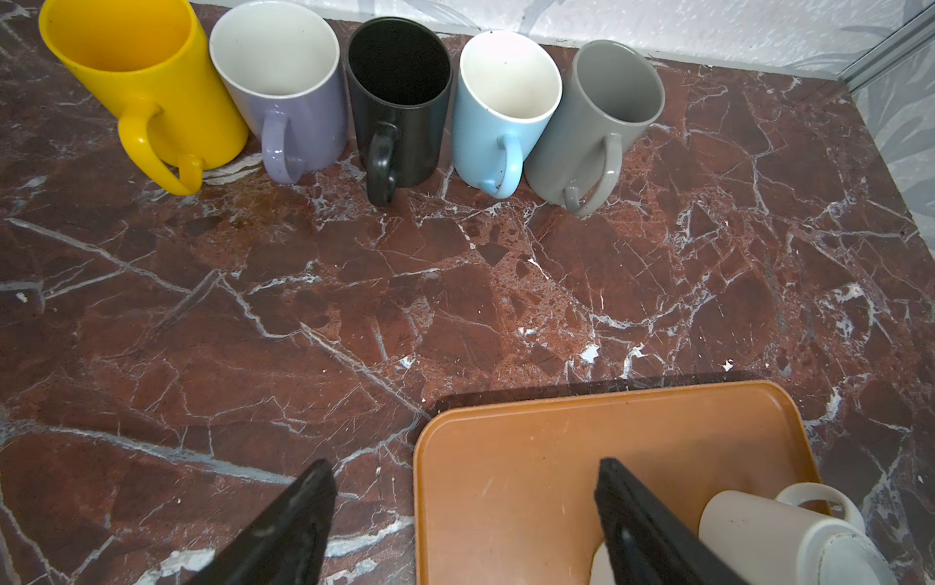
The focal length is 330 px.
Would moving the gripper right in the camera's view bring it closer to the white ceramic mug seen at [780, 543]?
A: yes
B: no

A

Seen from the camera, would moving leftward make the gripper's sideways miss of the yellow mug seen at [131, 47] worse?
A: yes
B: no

B

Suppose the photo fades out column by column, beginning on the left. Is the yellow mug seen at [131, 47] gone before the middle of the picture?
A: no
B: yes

B

